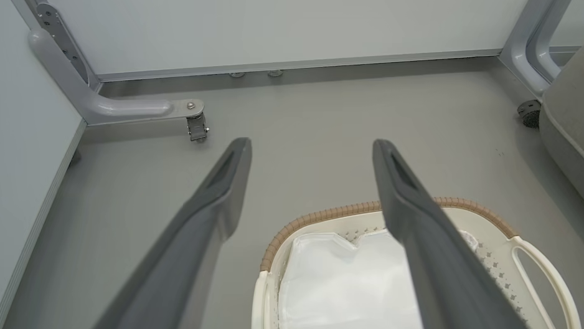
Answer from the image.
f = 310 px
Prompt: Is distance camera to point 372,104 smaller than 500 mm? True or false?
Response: False

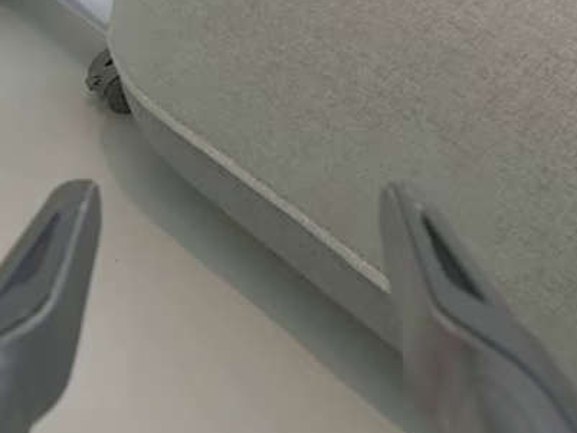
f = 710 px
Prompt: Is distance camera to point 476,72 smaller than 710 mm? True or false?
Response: True

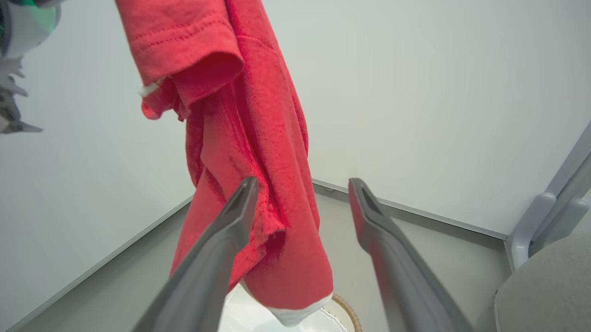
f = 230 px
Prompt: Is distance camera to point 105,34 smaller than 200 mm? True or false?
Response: False

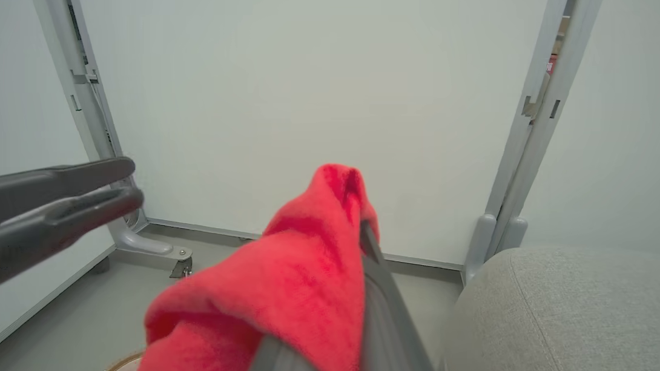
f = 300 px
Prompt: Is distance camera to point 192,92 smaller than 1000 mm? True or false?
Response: True

